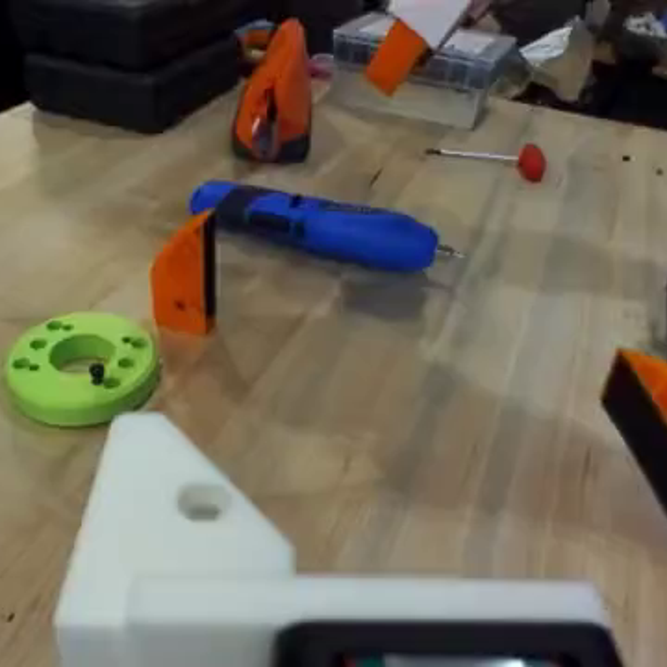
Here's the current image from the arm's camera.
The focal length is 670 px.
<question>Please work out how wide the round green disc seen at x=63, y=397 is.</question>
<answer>Close to 8.7 centimeters.</answer>
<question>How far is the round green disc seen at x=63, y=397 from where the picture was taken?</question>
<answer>37.7 centimeters.</answer>
